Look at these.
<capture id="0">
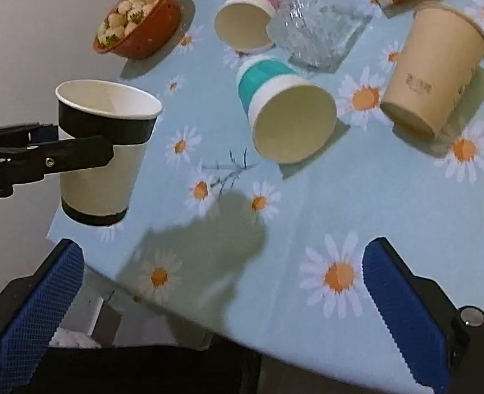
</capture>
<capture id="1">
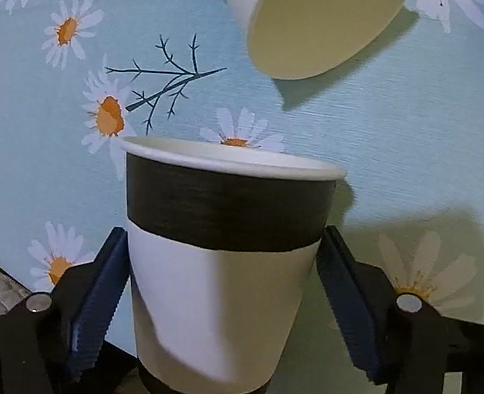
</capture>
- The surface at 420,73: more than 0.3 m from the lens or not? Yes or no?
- No.
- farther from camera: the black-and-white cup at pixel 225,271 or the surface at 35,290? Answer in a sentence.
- I'd go with the surface at 35,290.
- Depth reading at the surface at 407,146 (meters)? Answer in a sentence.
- I'd estimate 0.134 m.
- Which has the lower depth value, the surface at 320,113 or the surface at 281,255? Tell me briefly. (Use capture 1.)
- Should be the surface at 281,255.
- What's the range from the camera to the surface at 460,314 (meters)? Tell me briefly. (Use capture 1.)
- About 0.127 m.
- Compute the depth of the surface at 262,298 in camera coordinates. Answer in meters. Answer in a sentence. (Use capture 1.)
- The depth is 0.097 m.
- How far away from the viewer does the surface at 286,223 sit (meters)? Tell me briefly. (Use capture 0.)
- Looks like 0.296 m.
